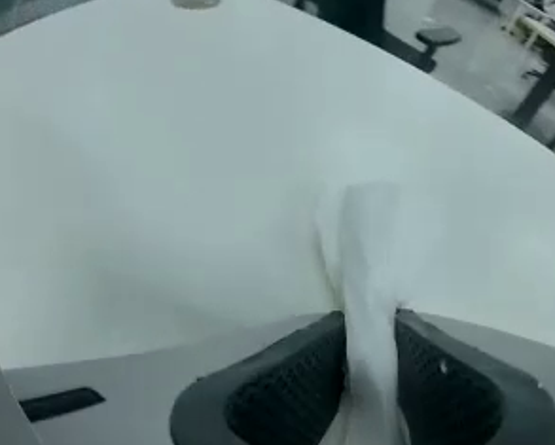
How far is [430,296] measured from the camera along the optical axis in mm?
124

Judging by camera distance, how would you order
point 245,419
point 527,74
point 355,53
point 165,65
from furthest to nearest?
point 527,74 > point 355,53 > point 165,65 > point 245,419

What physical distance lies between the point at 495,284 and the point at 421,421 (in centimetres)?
8.7

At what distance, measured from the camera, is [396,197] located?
6.04 inches

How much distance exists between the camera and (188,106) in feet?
0.59

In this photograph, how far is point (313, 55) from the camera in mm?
234

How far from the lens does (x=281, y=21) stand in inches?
10.61

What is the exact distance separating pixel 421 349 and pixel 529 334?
0.284 ft

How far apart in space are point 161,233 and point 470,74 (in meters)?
2.92

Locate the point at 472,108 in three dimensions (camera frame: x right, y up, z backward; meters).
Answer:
(0.187, 0.110, -0.220)

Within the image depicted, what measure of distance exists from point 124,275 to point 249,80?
15.5cm

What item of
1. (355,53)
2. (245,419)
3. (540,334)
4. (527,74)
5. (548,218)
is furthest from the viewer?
(527,74)

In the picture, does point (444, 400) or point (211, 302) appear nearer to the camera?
point (444, 400)

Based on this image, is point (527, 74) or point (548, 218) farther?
point (527, 74)

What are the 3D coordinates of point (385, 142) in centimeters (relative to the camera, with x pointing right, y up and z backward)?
(7.2, 5.4, -17.9)

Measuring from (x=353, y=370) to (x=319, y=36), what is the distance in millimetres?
293

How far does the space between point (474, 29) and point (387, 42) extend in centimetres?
399.3

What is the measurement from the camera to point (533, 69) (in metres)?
2.34

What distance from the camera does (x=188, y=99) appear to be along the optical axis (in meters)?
0.18

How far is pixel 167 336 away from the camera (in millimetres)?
113

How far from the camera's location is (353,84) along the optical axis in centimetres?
21.5

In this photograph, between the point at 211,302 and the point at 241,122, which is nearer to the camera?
the point at 211,302

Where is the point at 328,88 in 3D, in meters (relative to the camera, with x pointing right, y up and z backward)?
(0.036, 0.106, -0.208)
